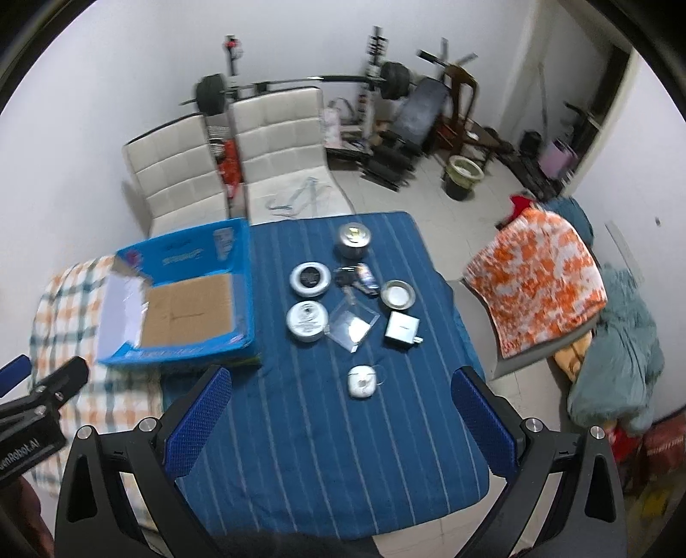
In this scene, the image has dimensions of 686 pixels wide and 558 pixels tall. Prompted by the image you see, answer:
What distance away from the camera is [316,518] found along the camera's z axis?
32.1 centimetres

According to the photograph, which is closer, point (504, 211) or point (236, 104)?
point (236, 104)

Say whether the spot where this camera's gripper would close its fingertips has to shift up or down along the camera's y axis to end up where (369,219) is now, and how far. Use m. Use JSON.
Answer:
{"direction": "up", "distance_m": 0.209}

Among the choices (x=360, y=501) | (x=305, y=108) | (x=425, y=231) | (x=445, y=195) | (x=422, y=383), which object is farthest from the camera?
(x=445, y=195)

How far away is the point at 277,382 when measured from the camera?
17.11 inches

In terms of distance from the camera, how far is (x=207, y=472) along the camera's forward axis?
13.52 inches

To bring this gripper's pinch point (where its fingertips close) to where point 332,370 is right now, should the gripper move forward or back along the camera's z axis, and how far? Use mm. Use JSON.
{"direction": "forward", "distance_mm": 322}

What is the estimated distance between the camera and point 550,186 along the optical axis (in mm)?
1749

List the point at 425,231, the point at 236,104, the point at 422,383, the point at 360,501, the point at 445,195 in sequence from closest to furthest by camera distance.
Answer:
the point at 360,501
the point at 422,383
the point at 236,104
the point at 425,231
the point at 445,195

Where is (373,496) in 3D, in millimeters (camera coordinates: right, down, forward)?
(55, 344, 346)

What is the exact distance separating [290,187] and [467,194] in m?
1.297

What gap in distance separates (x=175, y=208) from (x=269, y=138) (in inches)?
21.54

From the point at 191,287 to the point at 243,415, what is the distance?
0.292 metres

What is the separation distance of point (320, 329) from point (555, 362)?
1553mm

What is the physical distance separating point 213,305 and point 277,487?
1.201 ft

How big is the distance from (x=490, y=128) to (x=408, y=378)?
2736mm

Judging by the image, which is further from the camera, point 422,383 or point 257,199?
point 257,199

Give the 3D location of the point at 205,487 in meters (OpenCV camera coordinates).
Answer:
(-0.239, 0.347, 0.327)

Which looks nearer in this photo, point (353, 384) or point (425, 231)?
point (353, 384)

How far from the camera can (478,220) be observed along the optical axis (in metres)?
1.659

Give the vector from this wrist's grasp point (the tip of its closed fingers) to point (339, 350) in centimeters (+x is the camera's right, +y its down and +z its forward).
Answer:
(-0.3, 6.9, 34.1)

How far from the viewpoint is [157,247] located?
1.477ft

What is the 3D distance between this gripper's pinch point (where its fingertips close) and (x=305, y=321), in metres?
0.335

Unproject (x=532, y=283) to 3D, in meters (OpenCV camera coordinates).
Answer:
(0.568, -0.023, 0.633)

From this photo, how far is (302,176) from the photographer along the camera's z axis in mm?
1135

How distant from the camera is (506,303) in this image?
744 millimetres

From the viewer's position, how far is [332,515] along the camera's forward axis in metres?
0.325
